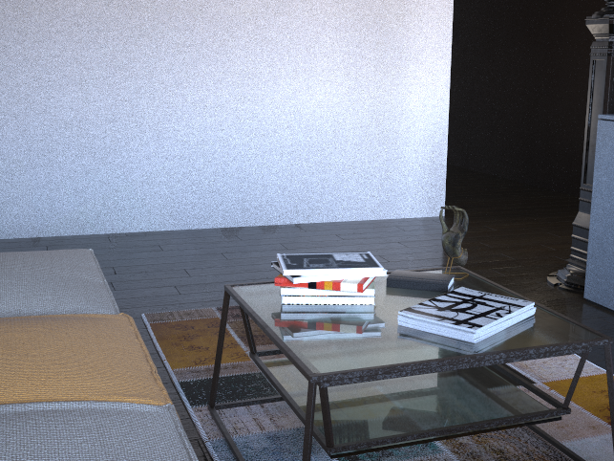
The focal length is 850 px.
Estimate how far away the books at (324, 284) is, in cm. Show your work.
Endpoints: (273, 283), (370, 285)
True span ≈ 26.4 cm
Apparent span = √((370 − 273)² + (285 − 283)²) = 97 px
Distance from the camera = focal length × true span ÷ apparent span = 850 × 26.4 ÷ 97 = 231.3 cm
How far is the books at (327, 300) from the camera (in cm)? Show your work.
Endpoints: (281, 299), (374, 300)
True span ≈ 25.5 cm
Apparent span = √((374 − 281)² + (300 − 299)²) = 93 px
Distance from the camera = focal length × true span ÷ apparent span = 850 × 25.5 ÷ 93 = 233.1 cm
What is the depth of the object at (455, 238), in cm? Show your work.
Endpoints: (443, 206), (449, 272)
True span ≈ 20.0 cm
Apparent span = √((449 − 443)² + (272 − 206)²) = 66 px
Distance from the camera = focal length × true span ÷ apparent span = 850 × 20.0 ÷ 66 = 257.6 cm
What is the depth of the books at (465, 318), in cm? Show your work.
Endpoints: (397, 318), (535, 307)
True span ≈ 34.8 cm
Apparent span = √((535 − 397)² + (318 − 307)²) = 138 px
Distance from the camera = focal length × true span ÷ apparent span = 850 × 34.8 ÷ 138 = 214.3 cm
